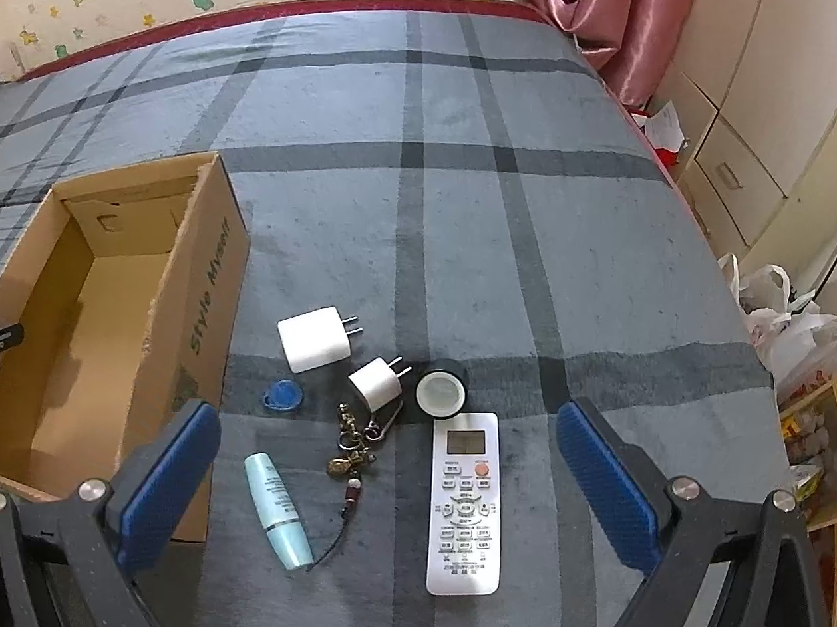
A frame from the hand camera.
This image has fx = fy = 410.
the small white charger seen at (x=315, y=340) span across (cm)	5.3
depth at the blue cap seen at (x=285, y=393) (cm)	30.6
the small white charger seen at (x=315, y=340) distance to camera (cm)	31.8
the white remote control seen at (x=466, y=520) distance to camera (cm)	23.5
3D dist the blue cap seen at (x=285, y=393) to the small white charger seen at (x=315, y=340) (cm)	4.9
